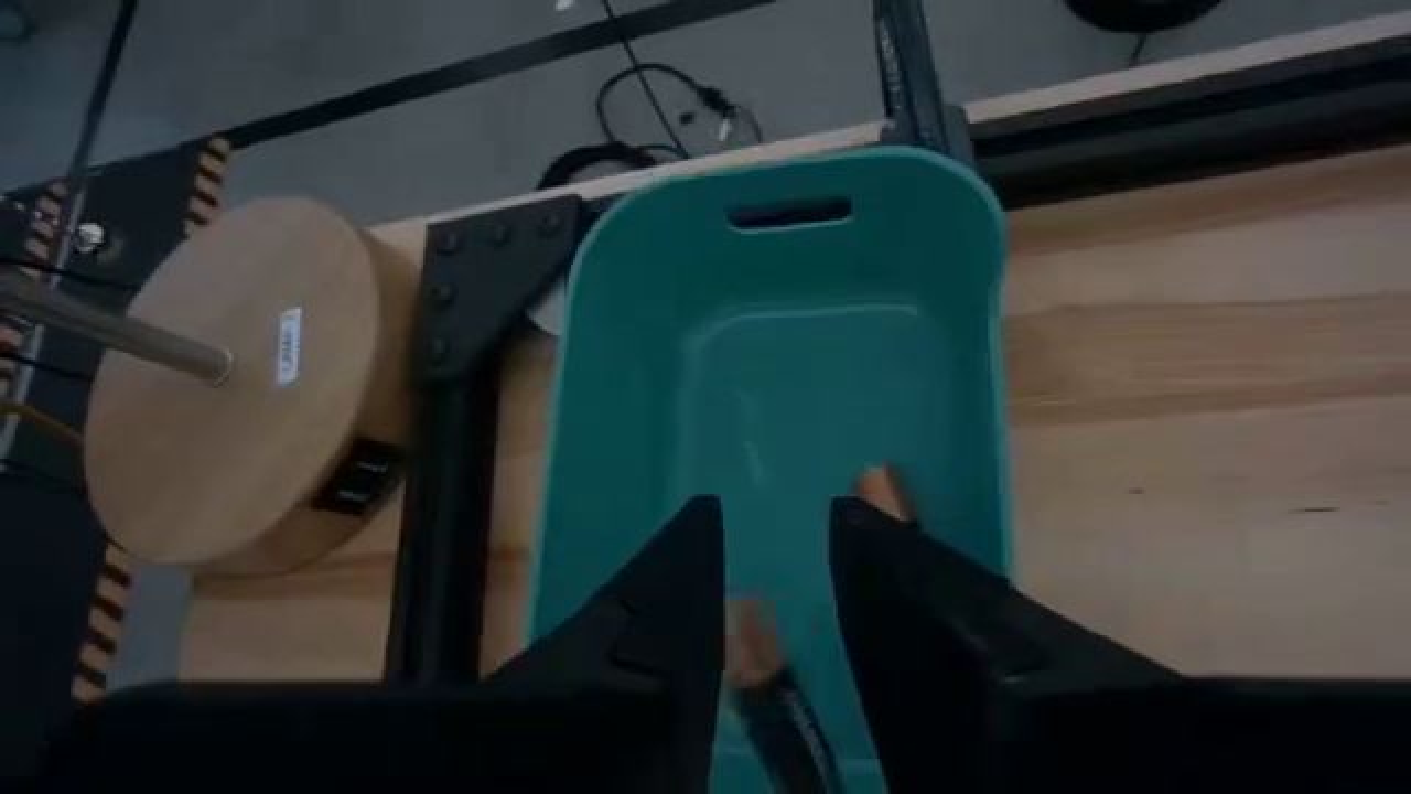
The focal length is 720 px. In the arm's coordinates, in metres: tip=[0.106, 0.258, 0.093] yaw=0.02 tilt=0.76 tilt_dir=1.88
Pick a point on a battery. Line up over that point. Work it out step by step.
Battery: at (759, 647)
Going straight down, the gripper lands at: (839, 593)
Offset right in the picture: about -0.021 m
Offset up in the picture: about -0.014 m
Picture right, in the arm's axes = (cos(yaw), sin(yaw)) = (cos(0.02), sin(0.02)) = (1.000, 0.020)
Picture up, in the arm's axes = (-sin(yaw), cos(yaw)) = (-0.020, 1.000)
Move = offset right * picture right + offset up * picture up = -0.021 * (1.000, 0.020) + (-0.014) * (-0.020, 1.000) = (-0.021, -0.014) m
New position = tip + move = (0.106, 0.258) + (-0.021, -0.014) = (0.085, 0.244) m
Distance to move = sqrt((-0.021)^2 + (-0.014)^2) = 0.025 m
Lined up already (within 0.02 m)? 0.025 >= 0.02, so no
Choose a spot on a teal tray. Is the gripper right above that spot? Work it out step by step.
Teal tray: at (770, 331)
Going straight down, the gripper lands at: (839, 593)
Offset right in the picture: about -0.015 m
Offset up in the picture: about 0.079 m
Picture right, in the arm's axes = (cos(yaw), sin(yaw)) = (cos(0.02), sin(0.02)) = (1.000, 0.020)
Picture up, in the arm's axes = (-sin(yaw), cos(yaw)) = (-0.020, 1.000)
Move = offset right * picture right + offset up * picture up = -0.015 * (1.000, 0.020) + 0.079 * (-0.020, 1.000) = (-0.017, 0.079) m
New position = tip + move = (0.106, 0.258) + (-0.017, 0.079) = (0.089, 0.337) m
Distance to move = sqrt((-0.017)^2 + 0.079^2) = 0.081 m
Lined up (within 0.02 m)? 0.081 >= 0.02, so no
